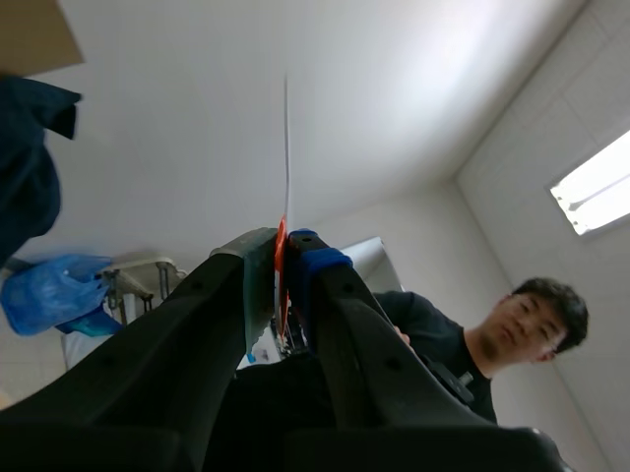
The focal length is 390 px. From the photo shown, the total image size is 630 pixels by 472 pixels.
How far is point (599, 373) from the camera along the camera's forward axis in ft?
6.394

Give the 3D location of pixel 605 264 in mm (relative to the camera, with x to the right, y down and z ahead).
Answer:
(1279, 135, 1705)

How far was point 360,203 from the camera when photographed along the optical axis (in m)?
2.369

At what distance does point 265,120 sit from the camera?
1.344 m

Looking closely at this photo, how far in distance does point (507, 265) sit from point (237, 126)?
1863 millimetres

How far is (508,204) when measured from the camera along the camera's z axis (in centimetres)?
216.4

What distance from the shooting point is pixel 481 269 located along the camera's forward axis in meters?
2.415

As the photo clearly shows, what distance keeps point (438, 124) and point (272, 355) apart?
157.9 cm

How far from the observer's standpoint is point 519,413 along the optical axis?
7.120 ft

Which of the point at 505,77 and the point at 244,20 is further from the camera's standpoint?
the point at 505,77

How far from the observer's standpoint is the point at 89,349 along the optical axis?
189.8 centimetres

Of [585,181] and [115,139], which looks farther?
[585,181]

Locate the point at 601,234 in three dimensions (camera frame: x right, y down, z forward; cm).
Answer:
(123.9, 0.2, 167.6)

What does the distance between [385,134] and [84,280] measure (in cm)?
147.4

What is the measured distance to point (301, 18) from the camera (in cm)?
101.4

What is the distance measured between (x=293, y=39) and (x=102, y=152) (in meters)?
0.687

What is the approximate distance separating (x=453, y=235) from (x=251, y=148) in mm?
1544

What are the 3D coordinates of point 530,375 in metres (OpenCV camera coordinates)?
(1.222, 0.826, 2.226)

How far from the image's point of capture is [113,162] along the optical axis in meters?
1.255

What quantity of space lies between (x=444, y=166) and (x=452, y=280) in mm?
708

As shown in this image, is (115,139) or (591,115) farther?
(591,115)

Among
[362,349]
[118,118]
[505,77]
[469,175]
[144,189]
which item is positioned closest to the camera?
[362,349]

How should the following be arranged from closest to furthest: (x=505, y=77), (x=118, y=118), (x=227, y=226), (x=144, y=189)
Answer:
(x=118, y=118), (x=144, y=189), (x=505, y=77), (x=227, y=226)
